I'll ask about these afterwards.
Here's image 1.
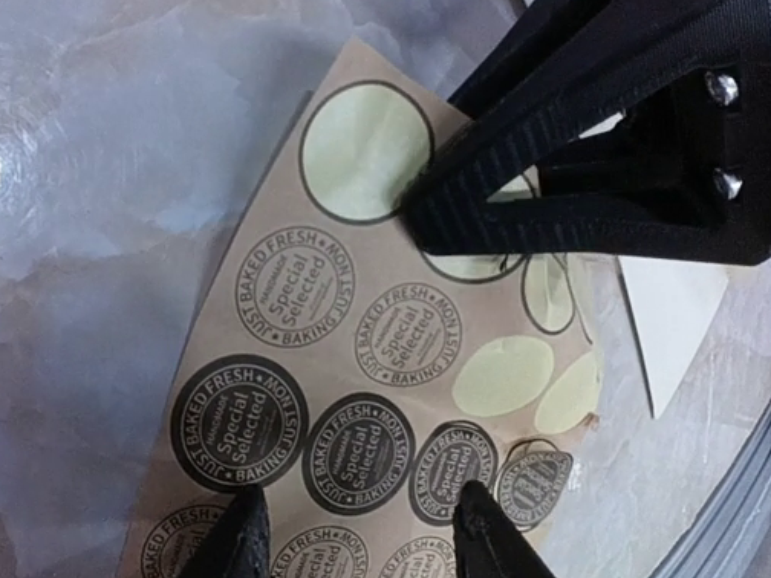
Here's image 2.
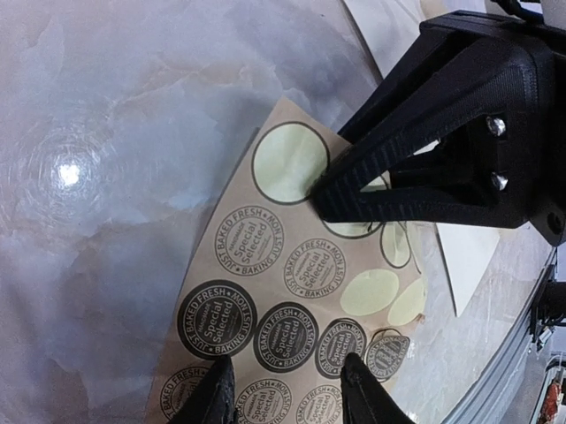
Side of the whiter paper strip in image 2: right.
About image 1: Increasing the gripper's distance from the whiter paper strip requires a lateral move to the left.
